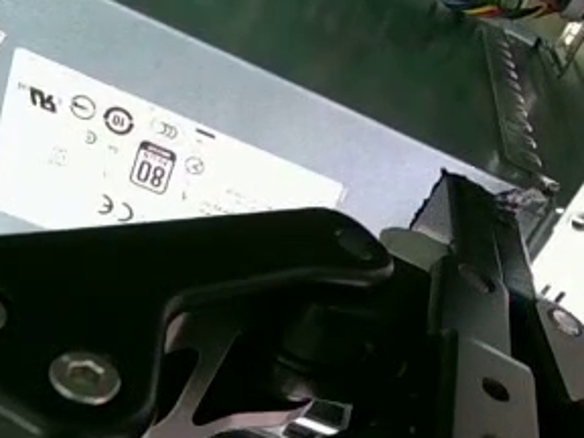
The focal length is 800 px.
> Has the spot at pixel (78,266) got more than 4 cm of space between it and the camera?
yes
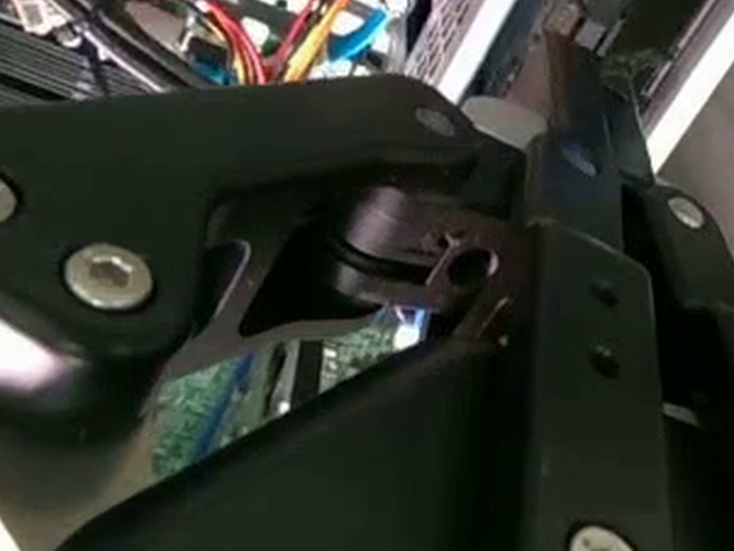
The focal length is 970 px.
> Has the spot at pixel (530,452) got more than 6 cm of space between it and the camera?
yes
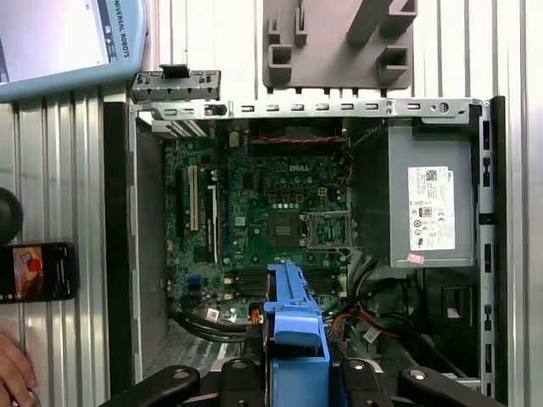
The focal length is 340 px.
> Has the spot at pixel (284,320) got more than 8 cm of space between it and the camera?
yes
